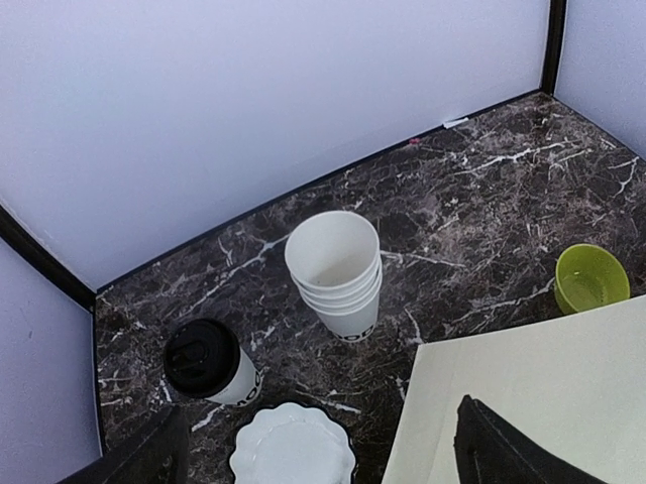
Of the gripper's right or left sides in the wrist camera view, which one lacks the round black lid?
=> right
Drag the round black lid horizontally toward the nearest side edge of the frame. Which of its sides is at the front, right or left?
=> left
